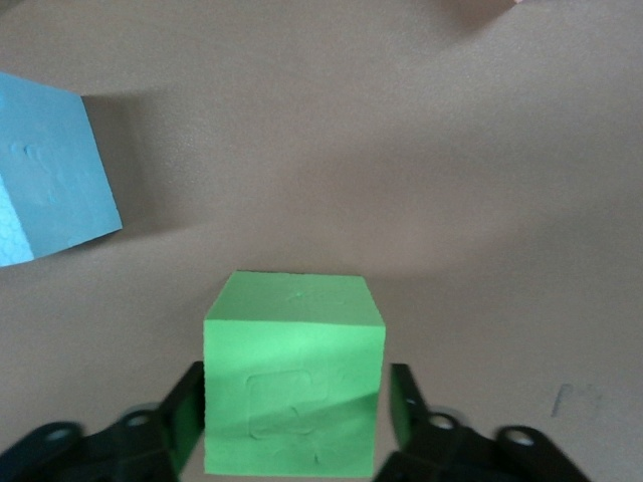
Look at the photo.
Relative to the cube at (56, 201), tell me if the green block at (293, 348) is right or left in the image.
right

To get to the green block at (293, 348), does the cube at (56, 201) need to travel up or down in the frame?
down

